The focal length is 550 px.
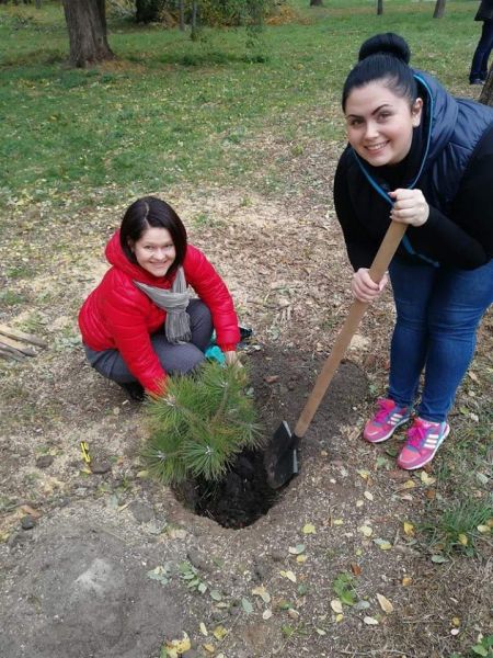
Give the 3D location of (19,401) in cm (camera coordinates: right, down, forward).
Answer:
(-123, 39, 298)

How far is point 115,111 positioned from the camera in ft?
25.3

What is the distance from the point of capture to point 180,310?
2.65 metres

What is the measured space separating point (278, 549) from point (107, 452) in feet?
3.15

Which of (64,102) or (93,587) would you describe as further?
(64,102)

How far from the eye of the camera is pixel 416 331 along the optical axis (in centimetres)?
233

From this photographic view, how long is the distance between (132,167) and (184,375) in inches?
151

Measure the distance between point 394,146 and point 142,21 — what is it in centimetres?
2024

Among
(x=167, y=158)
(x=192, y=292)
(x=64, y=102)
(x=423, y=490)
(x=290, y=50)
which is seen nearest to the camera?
(x=423, y=490)

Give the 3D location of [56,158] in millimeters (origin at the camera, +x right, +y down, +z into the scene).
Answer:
(-2108, -1890, 6113)

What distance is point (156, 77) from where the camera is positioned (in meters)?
9.78

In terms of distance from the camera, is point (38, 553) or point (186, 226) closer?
point (38, 553)

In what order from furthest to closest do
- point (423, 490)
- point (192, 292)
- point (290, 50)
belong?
point (290, 50) → point (192, 292) → point (423, 490)

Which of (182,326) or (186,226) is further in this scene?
(186,226)

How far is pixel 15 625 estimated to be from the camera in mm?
1923

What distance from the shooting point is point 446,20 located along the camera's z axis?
685 inches

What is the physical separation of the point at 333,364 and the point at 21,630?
57.5 inches

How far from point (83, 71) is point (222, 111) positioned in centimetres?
403

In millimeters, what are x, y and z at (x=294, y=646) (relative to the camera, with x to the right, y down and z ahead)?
(170, 1134, 1971)

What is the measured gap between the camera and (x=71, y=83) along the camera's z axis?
9203 mm

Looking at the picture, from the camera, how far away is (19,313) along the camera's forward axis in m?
3.68

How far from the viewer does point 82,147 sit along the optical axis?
21.1 ft

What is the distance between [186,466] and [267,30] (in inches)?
695
